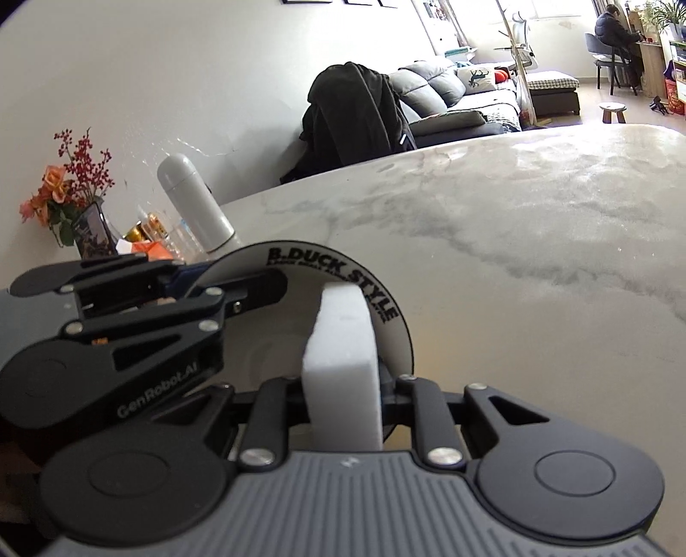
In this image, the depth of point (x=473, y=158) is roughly 379 mm.
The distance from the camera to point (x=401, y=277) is 258 mm.
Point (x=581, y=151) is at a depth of 286 mm.
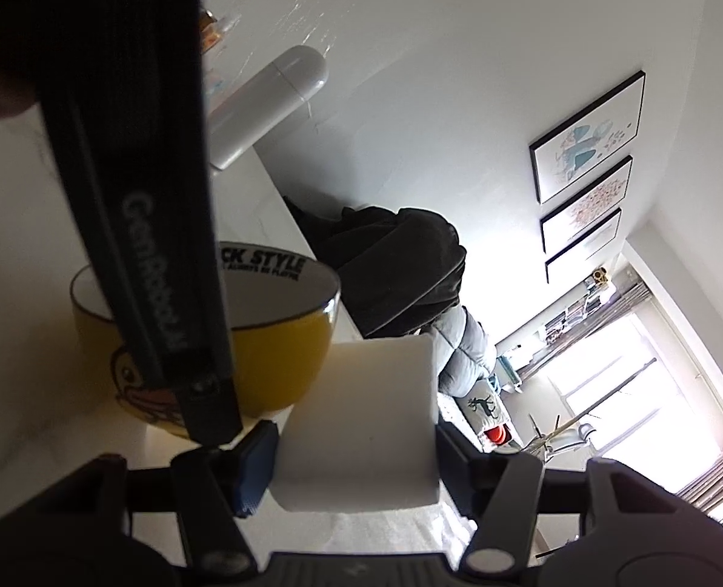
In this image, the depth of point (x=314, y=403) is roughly 152 mm.
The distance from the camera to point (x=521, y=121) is 1544 mm.
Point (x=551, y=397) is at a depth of 4511 mm.
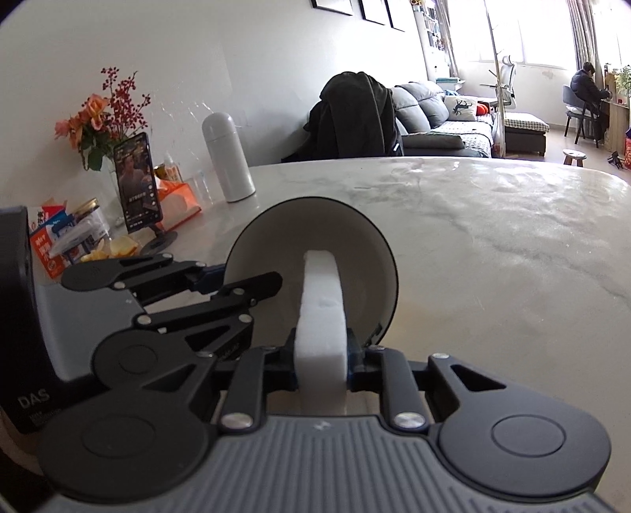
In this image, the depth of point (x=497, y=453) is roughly 41 mm.
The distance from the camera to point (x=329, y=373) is 89 mm.
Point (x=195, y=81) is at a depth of 848 mm.
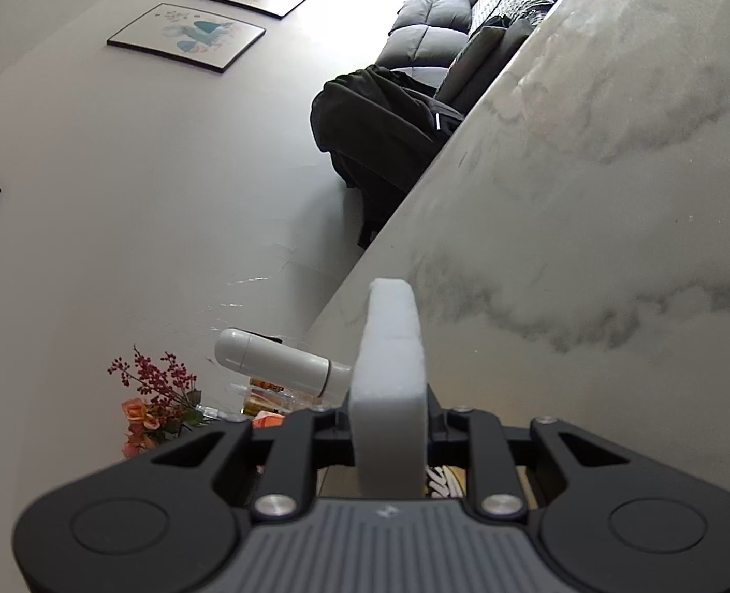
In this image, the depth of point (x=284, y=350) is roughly 596 mm.
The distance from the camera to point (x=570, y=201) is 191 mm.
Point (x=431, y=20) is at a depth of 2023 mm.
